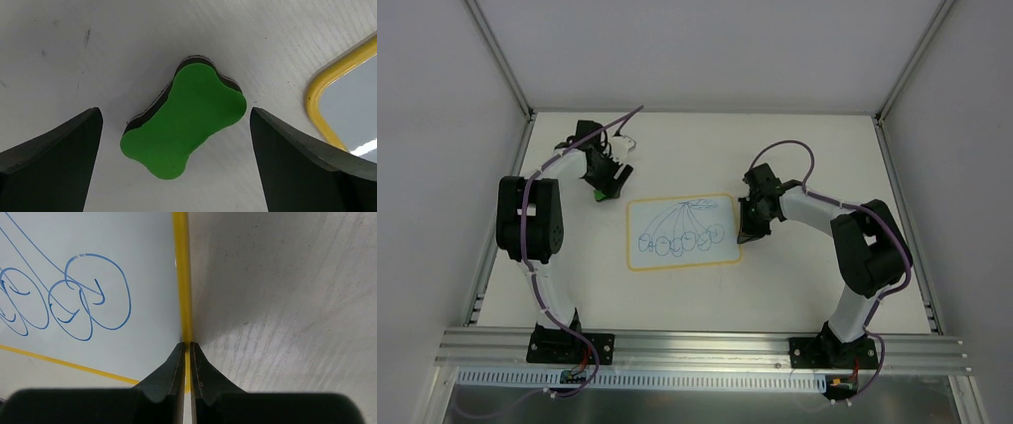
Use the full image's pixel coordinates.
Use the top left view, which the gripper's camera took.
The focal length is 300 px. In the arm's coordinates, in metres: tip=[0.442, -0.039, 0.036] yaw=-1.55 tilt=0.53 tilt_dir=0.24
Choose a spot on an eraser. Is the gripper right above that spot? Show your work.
Eraser: pixel (184, 120)
Where the gripper would land: (177, 106)
Offset right in the image ≈ 0.004 m
Offset up in the image ≈ -0.008 m
Image right, in the arm's axes = (cos(yaw), sin(yaw)) = (cos(-1.55), sin(-1.55)) = (0.021, -1.000)
Image up, in the arm's axes = (-sin(yaw), cos(yaw)) = (1.000, 0.021)
Move = offset right × image right + offset up × image up = 0.004 × (0.021, -1.000) + (-0.008) × (1.000, 0.021) = (-0.008, -0.004) m
New position = tip + move = (0.442, -0.039) + (-0.008, -0.004) = (0.434, -0.043) m
Length of the move = √((-0.008)² + (-0.004)²) = 0.009 m
Lined up (within 0.02 m)? 0.009 < 0.02, so yes
